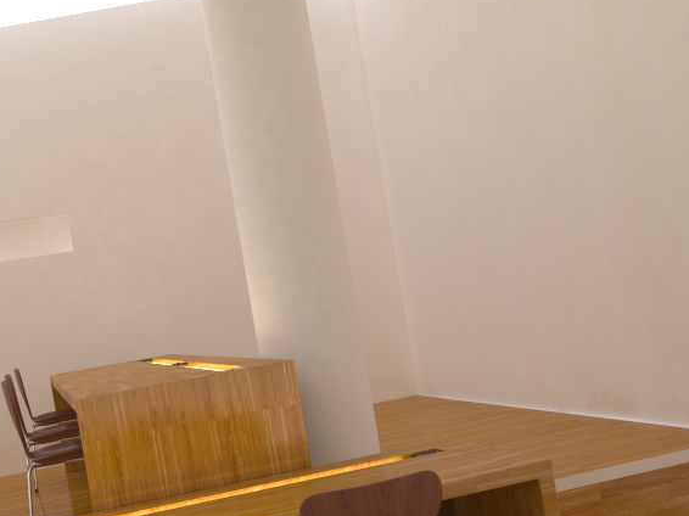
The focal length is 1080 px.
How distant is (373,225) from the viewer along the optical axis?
7.76m

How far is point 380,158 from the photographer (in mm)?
7792

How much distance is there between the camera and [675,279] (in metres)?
4.60

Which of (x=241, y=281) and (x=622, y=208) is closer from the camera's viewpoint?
(x=622, y=208)

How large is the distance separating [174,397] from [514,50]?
2.93m

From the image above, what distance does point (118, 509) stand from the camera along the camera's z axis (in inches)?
138

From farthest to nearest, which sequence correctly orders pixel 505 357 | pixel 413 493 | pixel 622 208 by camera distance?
pixel 505 357 → pixel 622 208 → pixel 413 493

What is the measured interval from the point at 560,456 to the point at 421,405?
2641 millimetres

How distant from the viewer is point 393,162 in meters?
7.55

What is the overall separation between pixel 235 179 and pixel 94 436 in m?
1.28

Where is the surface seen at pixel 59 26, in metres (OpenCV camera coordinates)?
(-1.90, -1.54, 7.23)

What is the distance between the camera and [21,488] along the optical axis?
6.15m

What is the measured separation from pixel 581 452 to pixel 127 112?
13.6 feet

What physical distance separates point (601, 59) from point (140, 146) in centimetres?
350

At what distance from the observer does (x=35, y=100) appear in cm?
714

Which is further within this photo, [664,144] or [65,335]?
[65,335]

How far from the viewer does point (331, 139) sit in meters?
7.72

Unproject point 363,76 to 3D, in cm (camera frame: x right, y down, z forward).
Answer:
(13, -130, 783)

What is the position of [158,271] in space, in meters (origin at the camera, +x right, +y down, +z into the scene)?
(-1.26, 0.10, 7.29)

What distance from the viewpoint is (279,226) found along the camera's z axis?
4.25m

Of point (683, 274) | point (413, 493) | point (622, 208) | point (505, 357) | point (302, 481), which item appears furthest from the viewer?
point (505, 357)

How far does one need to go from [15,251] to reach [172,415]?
4.01 meters

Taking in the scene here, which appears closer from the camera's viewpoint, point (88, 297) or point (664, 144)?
point (664, 144)
